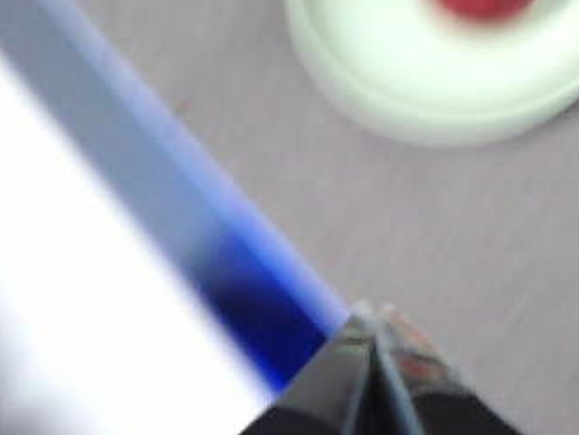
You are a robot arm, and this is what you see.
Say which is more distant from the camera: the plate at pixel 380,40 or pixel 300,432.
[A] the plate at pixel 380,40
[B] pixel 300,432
[A] the plate at pixel 380,40
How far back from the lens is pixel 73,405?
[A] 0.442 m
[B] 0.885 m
[A] 0.442 m
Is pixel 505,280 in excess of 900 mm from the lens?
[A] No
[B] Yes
[A] No
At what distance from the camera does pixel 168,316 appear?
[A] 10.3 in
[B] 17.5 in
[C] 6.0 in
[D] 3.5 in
[B] 17.5 in
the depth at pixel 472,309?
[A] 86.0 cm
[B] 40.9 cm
[B] 40.9 cm
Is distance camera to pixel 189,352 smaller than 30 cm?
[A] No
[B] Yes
[A] No
